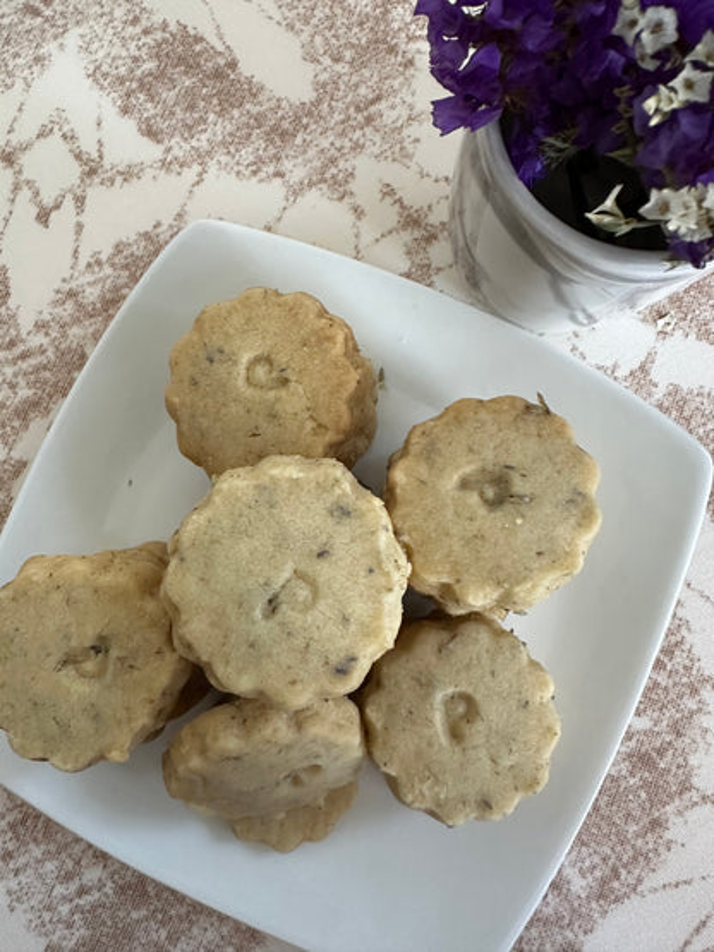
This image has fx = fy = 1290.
Could you tell me how far apart the white ceramic vase located at x=543, y=251 and the white flower located at x=613, y=215 really are? Give it in cm. Roughly is fine.
~5 centimeters.
Ranking the white ceramic vase and the white flower located at x=613, y=215 by distance from the camera, which comes out farther?
The white ceramic vase.
Give the depth of the point at x=282, y=594 relative to the camera. Give it in cm. Roughly is fine.
~33 centimeters.
From where this photo was taken, how far away is the vase rim? Give it in cm. Roughly is fine.
~33 centimeters.
Is it the case that the shortbread cookie located at x=285, y=582 lies farther from the camera than the point at x=366, y=199?
No.
